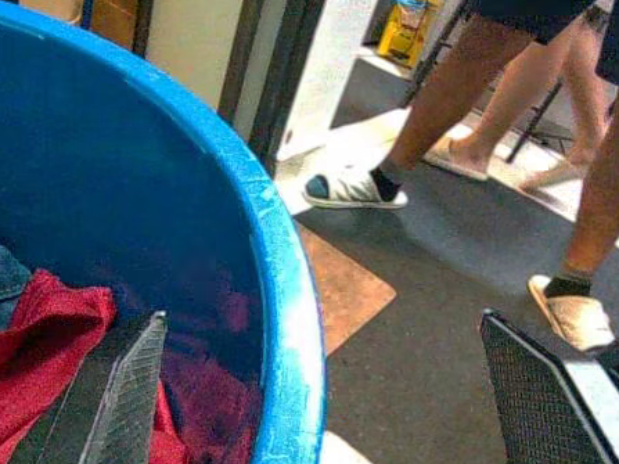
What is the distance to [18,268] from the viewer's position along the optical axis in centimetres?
25.8

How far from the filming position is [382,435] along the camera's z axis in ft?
2.59

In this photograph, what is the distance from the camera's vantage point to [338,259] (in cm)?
109.5

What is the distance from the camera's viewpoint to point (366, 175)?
1283 mm

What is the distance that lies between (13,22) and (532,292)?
1.18 m

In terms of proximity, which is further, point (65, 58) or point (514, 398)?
point (65, 58)

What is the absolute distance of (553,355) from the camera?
0.09 metres

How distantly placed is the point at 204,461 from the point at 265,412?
72 millimetres

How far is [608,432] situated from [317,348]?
0.07m

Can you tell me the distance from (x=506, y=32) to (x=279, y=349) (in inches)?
39.96

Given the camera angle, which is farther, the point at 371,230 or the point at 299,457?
the point at 371,230

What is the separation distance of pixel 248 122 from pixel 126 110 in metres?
0.89

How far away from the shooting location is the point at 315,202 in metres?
1.24

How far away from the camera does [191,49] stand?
1024 millimetres

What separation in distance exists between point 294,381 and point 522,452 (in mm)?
47

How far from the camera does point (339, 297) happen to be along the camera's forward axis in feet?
3.30

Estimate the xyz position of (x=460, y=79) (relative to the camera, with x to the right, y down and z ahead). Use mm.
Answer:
(282, -287, 1095)

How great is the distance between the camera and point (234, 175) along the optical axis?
17.7 centimetres

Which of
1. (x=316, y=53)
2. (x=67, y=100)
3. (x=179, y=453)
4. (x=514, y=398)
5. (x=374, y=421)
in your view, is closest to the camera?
(x=514, y=398)

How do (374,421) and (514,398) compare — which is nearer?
(514,398)

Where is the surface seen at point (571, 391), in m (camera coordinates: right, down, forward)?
(0.037, 0.023, 0.082)

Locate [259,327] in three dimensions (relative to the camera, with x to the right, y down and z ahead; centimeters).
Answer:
(-1.4, 2.6, 14.9)

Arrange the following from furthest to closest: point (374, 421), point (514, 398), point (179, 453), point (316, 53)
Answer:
point (316, 53)
point (374, 421)
point (179, 453)
point (514, 398)
